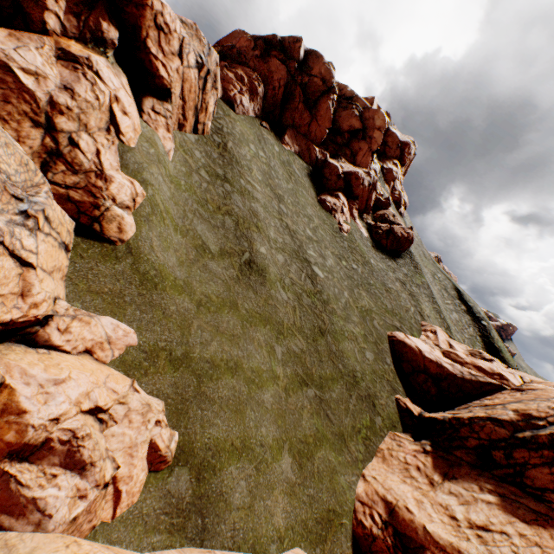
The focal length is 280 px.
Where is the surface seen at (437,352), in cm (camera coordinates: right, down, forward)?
(1637, 772, 2823)

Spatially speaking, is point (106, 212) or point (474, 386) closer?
point (106, 212)

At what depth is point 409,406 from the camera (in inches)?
860

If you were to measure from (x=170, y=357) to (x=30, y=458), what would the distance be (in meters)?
5.26

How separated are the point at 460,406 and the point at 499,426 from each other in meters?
5.11

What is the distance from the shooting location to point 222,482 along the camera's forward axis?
35.9 feet

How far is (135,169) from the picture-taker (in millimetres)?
13391

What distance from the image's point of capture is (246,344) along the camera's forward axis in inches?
610

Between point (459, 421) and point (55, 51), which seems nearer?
point (55, 51)

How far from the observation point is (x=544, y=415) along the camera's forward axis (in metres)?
16.6

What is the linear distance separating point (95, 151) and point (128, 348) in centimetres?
855

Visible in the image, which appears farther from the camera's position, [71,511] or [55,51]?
[55,51]

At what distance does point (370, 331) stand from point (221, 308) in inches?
653

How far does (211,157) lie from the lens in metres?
21.3

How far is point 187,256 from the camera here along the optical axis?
1502cm

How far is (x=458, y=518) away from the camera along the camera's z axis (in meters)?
13.8

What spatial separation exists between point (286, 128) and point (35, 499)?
39937 mm

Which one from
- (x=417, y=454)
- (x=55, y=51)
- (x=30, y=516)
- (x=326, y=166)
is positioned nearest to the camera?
(x=30, y=516)

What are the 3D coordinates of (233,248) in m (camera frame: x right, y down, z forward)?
(-2.90, -1.93, 18.41)

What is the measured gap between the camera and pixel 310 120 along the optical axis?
38.2 meters

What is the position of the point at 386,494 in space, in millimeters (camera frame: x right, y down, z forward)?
(5991, 11912, 15156)

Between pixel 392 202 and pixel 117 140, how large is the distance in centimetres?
5400

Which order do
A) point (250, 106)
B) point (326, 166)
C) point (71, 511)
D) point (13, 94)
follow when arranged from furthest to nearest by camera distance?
point (326, 166) > point (250, 106) > point (13, 94) > point (71, 511)
